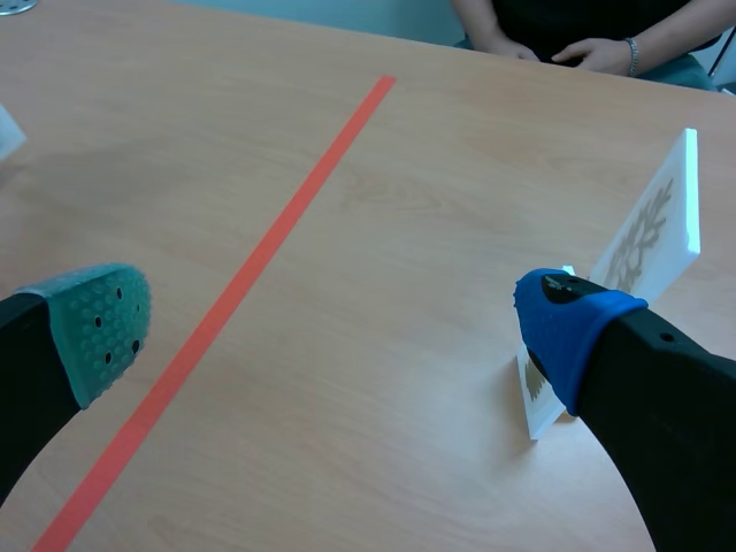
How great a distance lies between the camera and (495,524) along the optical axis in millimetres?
283

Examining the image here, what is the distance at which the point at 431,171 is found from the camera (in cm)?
46.7

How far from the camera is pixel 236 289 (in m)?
0.389

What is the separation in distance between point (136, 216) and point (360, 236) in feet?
0.739

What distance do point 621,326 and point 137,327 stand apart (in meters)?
0.104

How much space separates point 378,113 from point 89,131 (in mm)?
343

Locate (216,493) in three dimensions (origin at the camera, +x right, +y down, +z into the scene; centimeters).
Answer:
(-10.5, 14.7, 29.7)

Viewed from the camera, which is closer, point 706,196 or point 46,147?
point 706,196

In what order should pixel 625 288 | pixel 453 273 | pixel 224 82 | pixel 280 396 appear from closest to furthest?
1. pixel 625 288
2. pixel 280 396
3. pixel 453 273
4. pixel 224 82

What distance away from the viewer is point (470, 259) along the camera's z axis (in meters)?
0.402

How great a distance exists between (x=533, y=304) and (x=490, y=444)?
9.41 inches

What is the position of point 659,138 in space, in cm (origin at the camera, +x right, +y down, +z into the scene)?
(31.3, -14.9, 48.9)

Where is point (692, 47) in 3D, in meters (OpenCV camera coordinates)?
(0.471, -0.336, 0.658)

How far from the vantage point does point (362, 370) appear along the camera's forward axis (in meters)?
0.345

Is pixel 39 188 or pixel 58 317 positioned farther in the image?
pixel 39 188

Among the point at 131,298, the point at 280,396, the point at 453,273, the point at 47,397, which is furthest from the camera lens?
the point at 453,273

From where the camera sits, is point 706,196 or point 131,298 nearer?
point 131,298

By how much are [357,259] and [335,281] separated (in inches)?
1.17

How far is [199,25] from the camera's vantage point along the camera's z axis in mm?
658

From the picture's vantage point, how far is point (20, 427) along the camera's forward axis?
0.079 metres

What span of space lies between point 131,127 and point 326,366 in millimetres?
393

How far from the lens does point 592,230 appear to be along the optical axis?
1.370 ft

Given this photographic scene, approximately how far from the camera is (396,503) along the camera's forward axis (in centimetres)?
29.2
